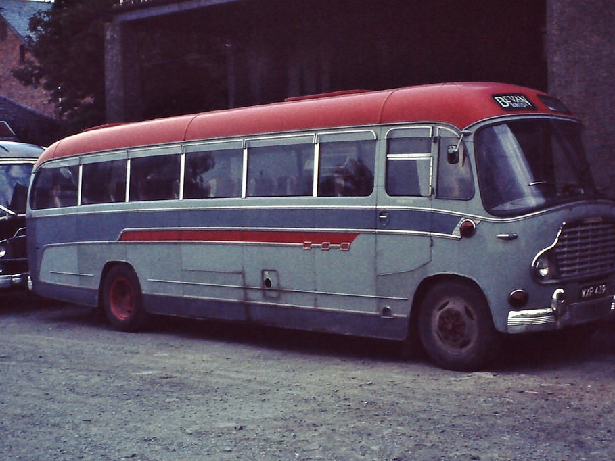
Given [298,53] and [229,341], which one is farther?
[298,53]

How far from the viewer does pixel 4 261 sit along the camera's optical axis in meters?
14.8

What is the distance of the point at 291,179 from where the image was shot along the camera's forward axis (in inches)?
403

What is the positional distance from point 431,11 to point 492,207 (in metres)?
12.0

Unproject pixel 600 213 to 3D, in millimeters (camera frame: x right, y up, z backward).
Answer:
(2734, 155, -8880)

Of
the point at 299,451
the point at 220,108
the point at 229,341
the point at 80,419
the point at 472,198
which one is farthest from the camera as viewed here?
the point at 220,108

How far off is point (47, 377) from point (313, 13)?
567 inches

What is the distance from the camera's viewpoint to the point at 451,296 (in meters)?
8.78

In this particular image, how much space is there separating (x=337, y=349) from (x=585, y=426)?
13.7ft

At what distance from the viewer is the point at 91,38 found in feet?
94.0

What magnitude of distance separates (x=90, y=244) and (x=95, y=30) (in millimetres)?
16964

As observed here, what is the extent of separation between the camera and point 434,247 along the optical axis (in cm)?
881

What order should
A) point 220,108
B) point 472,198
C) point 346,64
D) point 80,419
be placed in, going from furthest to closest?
point 220,108 > point 346,64 > point 472,198 > point 80,419

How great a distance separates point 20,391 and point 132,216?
4.32m

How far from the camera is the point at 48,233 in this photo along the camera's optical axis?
13757 millimetres

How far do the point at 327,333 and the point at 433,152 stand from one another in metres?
3.64

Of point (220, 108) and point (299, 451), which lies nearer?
point (299, 451)

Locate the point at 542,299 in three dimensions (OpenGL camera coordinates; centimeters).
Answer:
(205, -60, -829)

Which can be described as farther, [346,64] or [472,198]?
[346,64]

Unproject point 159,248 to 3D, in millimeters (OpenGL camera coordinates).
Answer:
(-1845, -223, -11867)

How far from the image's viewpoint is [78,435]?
6.55 meters

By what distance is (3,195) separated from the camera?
1534 centimetres

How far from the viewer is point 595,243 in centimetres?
882
